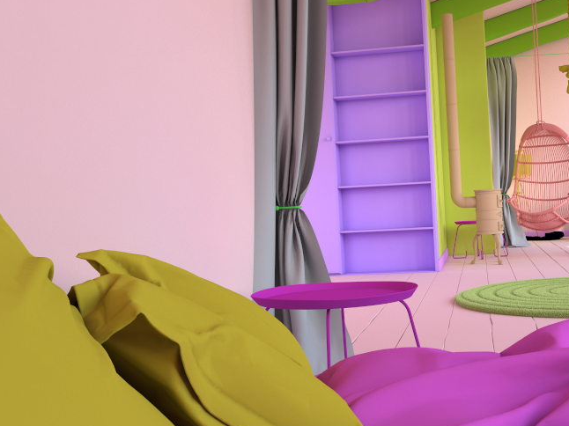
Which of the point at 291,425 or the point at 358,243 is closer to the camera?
the point at 291,425

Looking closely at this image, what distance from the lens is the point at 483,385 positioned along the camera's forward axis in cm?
145

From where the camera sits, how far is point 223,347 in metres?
1.21

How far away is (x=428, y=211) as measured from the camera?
8.16 meters

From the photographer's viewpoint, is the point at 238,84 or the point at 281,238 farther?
the point at 281,238

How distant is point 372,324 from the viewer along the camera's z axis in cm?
483

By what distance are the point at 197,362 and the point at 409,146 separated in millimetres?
7258

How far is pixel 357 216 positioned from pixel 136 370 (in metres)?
7.26

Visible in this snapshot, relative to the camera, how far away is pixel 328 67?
26.7 feet

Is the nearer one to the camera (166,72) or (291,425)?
(291,425)

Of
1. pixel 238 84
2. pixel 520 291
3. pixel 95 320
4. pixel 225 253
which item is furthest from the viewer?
pixel 520 291

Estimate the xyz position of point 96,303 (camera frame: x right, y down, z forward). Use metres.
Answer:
(-0.27, 0.13, 1.15)

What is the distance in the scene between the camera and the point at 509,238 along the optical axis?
35.9ft

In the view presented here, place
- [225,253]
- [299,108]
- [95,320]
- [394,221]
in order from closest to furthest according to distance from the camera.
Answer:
[95,320] → [225,253] → [299,108] → [394,221]

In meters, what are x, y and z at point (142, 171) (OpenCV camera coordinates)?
(-0.42, -0.12, 2.36)

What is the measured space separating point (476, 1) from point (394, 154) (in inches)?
88.8

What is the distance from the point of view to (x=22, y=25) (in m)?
1.78

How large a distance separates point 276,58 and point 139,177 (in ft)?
4.73

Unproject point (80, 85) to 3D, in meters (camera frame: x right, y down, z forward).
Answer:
(-0.51, -0.32, 2.02)

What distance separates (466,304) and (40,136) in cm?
392

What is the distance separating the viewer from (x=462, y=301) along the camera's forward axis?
5321 mm

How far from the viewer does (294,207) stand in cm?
357

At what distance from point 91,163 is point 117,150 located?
160 millimetres
